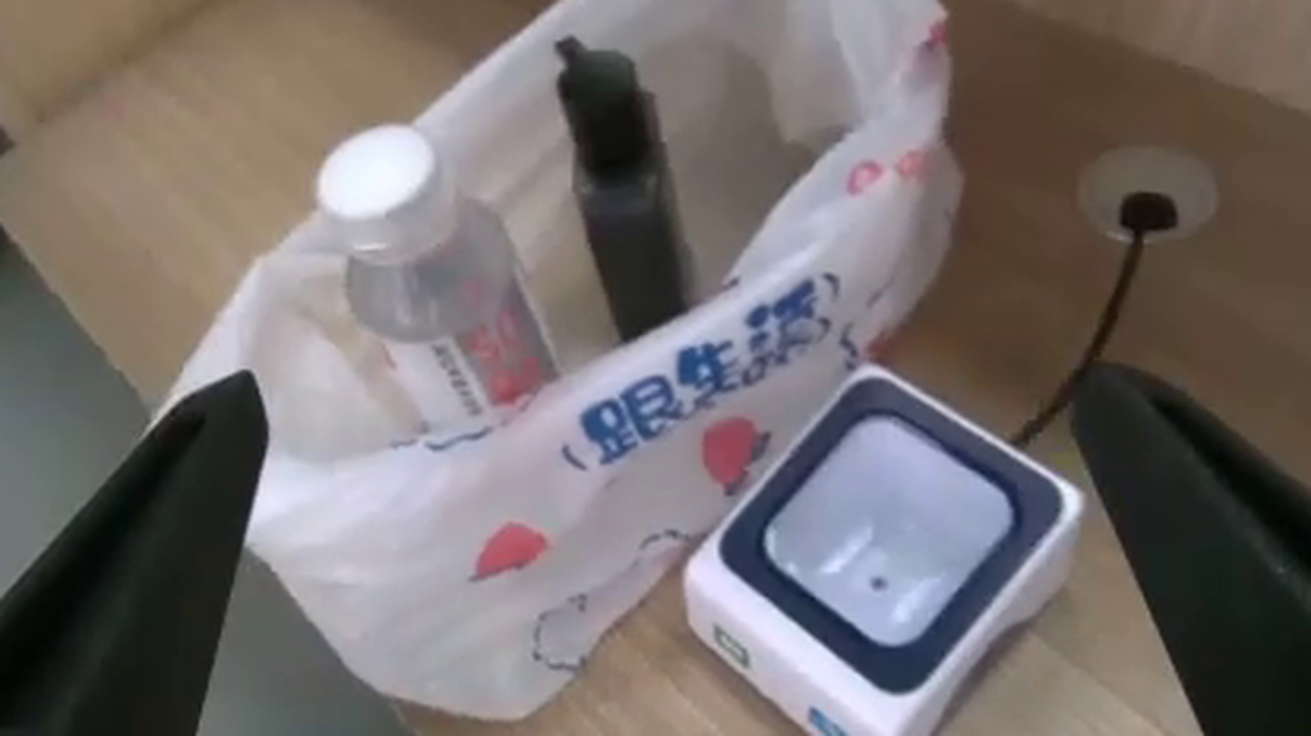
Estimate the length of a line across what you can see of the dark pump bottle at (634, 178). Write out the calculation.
Physical size ≈ 3.8 cm
Opposite edges: (577, 193), (669, 170)
Apparent size = √((669 − 577)² + (193 − 170)²) = 95 px
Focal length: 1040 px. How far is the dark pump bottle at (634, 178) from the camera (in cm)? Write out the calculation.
Distance from the camera = focal length × physical size / apparent size = 1040 × 3.8 / 95 = 41.6 cm
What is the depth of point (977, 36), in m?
0.548
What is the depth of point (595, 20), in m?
0.419
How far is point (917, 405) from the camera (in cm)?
36.4
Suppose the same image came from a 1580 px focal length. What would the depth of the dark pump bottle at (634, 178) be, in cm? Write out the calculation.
Distance from the camera = focal length × physical size / apparent size = 1580 × 3.8 / 95 = 63.2 cm
